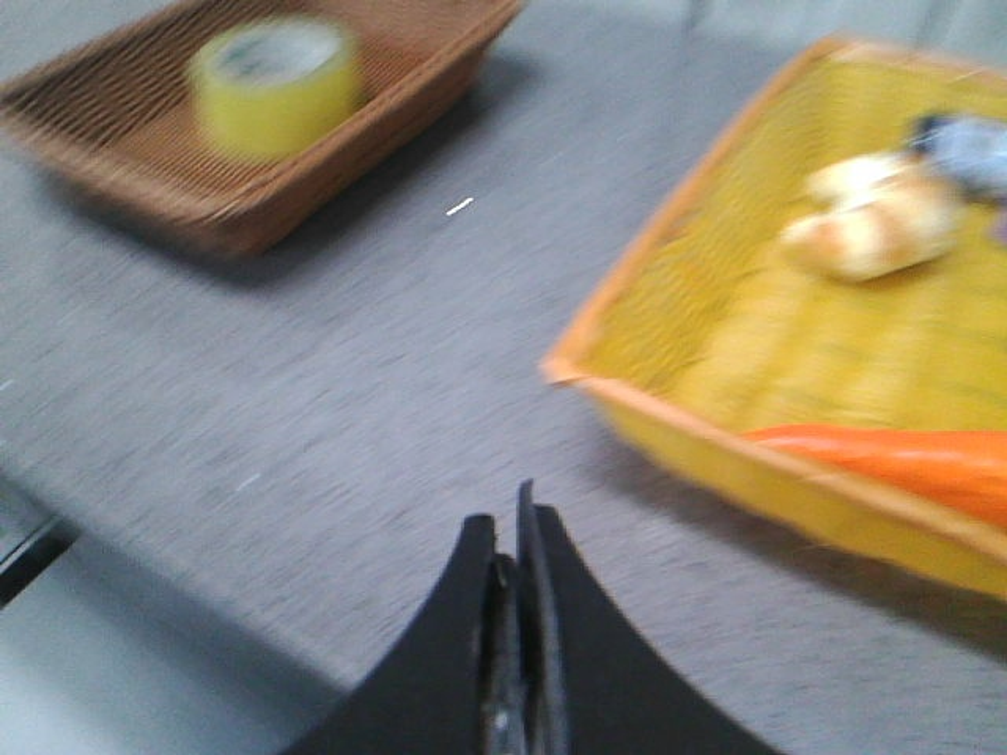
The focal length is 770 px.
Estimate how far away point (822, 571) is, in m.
0.337
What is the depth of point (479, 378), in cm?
42.1
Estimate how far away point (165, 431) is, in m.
0.398
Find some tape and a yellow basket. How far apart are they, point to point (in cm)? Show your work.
Tape: pixel (274, 82), depth ≈ 52.5 cm
Yellow basket: pixel (704, 342), depth ≈ 41.8 cm
Gap in the image plane ≈ 31.6 cm
Depth gap = 52.5 − 41.8 = 10.7 cm
Distance = √(gap in the image plane² + depth gap²) = √(31.6² + 10.7²) = 33.4 cm
